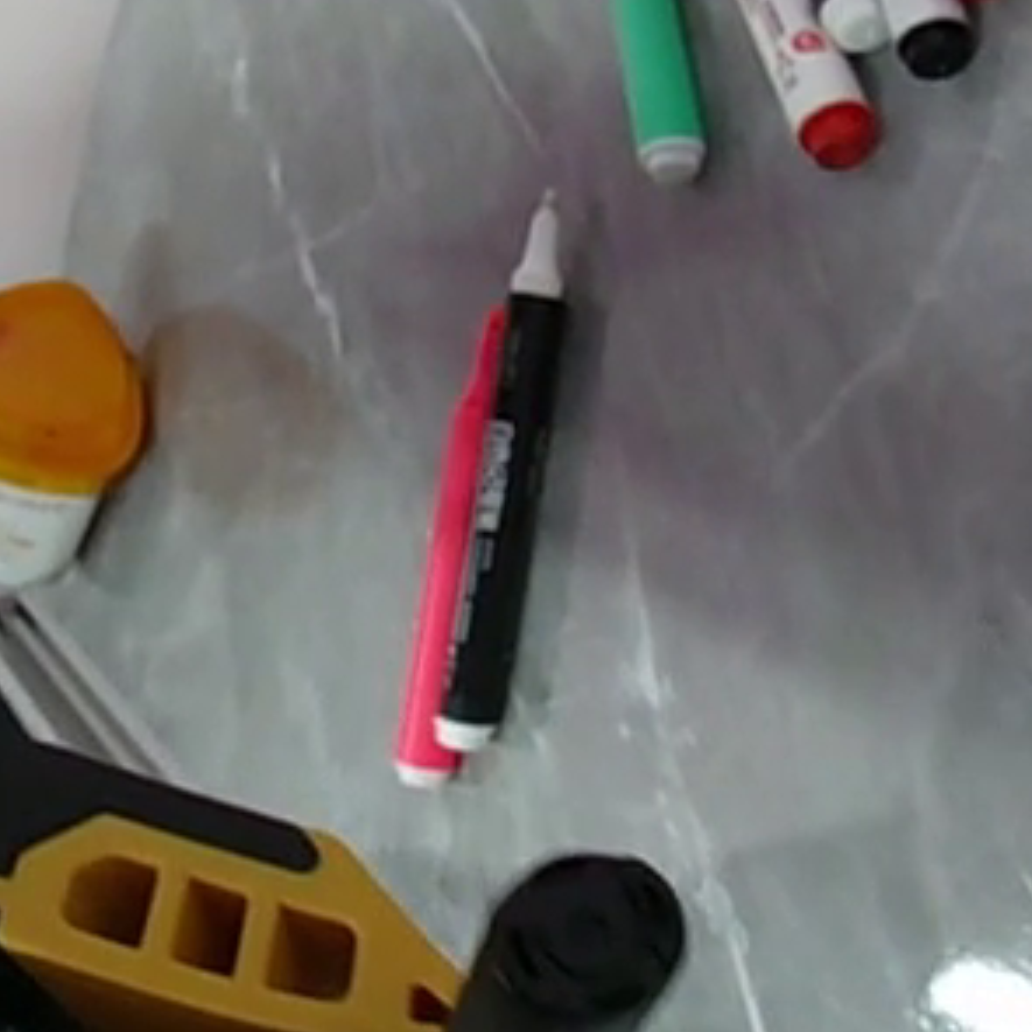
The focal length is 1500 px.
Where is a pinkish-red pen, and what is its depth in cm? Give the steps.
Location: (421, 760)
Opposite edges: (426, 786), (463, 393)
Span in pixels = √((463 − 426)² + (786 − 393)²) = 395 px
Physical span ≈ 10.1 cm
Distance = focal length × physical span ÷ span in pixels = 1500 × 10.1 ÷ 395 = 38.4 cm
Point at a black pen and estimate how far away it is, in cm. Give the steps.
Location: (519, 435)
Opposite edges: (466, 749), (556, 210)
Span in pixels = √((556 − 466)² + (749 − 210)²) = 546 px
Physical span ≈ 13.4 cm
Distance = focal length × physical span ÷ span in pixels = 1500 × 13.4 ÷ 546 = 36.8 cm
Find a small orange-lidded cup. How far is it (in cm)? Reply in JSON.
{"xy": [22, 400], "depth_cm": 54.8}
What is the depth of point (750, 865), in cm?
29.2
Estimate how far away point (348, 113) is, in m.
0.475
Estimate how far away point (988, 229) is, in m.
0.263
